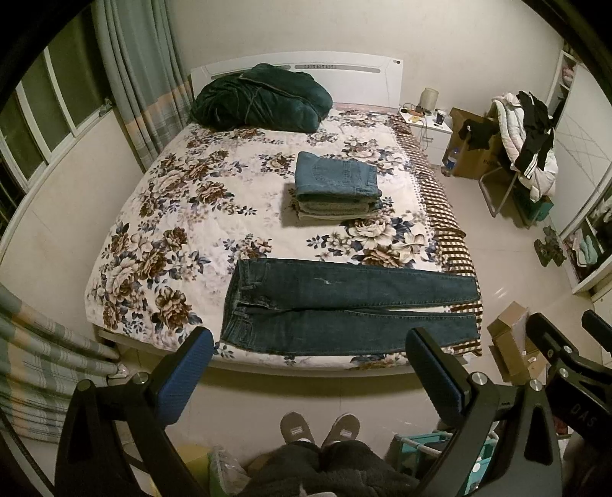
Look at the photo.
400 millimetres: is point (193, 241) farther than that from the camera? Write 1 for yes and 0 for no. 1
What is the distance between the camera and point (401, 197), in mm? 985 millimetres.
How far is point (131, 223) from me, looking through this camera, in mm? 938 millimetres.
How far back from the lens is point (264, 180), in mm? 1064 millimetres.
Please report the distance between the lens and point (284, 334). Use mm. 709 millimetres.
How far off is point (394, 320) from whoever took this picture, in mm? 716 millimetres.
